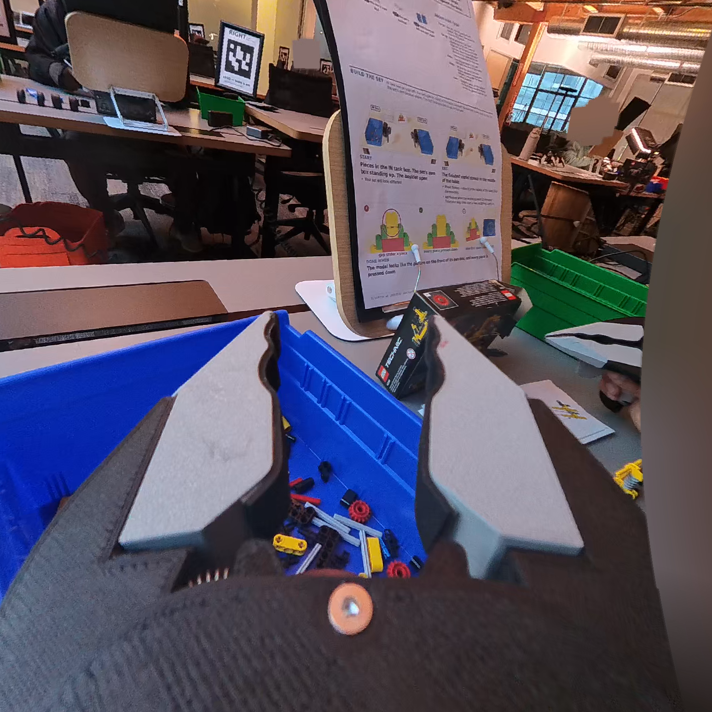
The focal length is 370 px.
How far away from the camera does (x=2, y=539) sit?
15.5 cm

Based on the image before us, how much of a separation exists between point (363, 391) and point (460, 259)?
29.7cm

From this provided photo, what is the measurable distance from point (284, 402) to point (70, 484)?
0.543 ft

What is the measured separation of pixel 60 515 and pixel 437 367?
0.087 m

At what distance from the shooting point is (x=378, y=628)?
4.9 centimetres

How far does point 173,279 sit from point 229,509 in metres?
0.533

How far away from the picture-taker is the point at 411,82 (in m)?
0.410

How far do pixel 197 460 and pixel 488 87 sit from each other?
62.2cm

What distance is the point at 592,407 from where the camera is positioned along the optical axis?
500 millimetres

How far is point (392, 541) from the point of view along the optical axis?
10.97 inches

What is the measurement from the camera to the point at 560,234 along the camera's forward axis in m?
3.574

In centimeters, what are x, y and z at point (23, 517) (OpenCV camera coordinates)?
(-18.0, 8.7, 20.1)

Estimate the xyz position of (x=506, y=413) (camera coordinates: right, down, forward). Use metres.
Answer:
(0.035, 0.013, 0.087)

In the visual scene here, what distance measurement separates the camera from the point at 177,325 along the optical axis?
44.7cm

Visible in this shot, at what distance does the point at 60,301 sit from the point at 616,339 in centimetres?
63.4

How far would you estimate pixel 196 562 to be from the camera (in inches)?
2.45

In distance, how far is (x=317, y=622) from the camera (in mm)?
49

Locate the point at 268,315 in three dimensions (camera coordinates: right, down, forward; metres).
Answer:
(-0.030, -0.014, 0.126)
